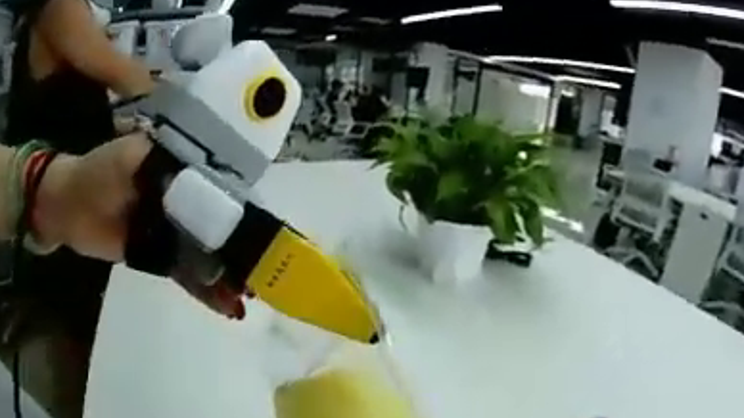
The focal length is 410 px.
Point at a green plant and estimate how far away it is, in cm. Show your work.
Position in the image: (470, 173)
Edge pixels: (453, 221), (481, 119)
Span in the image = √((481 − 453)² + (221 − 119)²) = 106 px
Physical span ≈ 18.9 cm
Distance = focal length × physical span ÷ span in the image = 410 × 18.9 ÷ 106 = 73.1 cm
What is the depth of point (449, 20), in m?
5.364
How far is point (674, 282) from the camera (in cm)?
246.4
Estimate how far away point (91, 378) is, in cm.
43.1
